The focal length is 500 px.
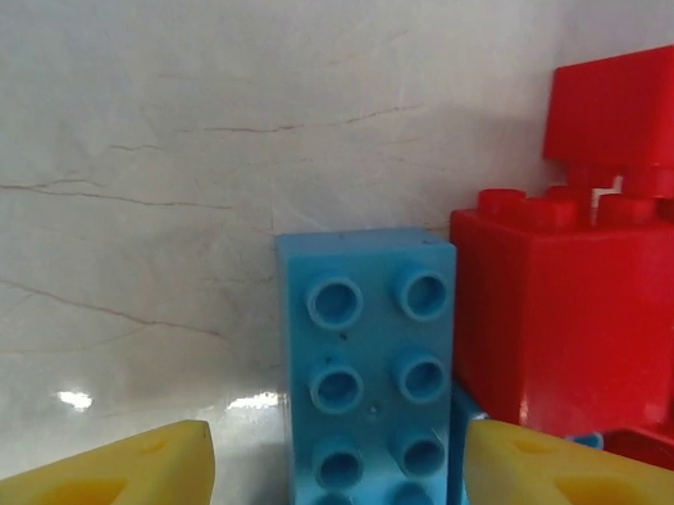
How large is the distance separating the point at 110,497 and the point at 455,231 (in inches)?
3.07

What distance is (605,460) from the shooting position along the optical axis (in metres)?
0.072

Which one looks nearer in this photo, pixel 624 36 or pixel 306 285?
pixel 306 285

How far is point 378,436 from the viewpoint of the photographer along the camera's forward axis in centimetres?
9.5

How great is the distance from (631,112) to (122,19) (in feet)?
0.299

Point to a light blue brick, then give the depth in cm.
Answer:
(368, 385), 9.2 cm

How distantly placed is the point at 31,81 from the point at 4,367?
0.055 m

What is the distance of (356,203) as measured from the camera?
0.105m

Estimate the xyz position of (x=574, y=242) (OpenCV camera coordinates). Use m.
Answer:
(0.039, -0.002, 0.083)

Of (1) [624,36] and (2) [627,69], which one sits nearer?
(2) [627,69]

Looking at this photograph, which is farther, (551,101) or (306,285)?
(551,101)

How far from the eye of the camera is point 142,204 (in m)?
0.097

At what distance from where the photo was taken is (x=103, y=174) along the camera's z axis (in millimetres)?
94

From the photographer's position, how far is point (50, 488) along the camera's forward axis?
6.7 cm

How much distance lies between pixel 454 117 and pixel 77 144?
0.074 metres

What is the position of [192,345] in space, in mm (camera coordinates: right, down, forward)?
(-30, 19, 105)

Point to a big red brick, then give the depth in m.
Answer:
(573, 319), 0.086 m

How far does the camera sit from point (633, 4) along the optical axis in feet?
0.356

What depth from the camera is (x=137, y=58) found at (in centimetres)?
9.1
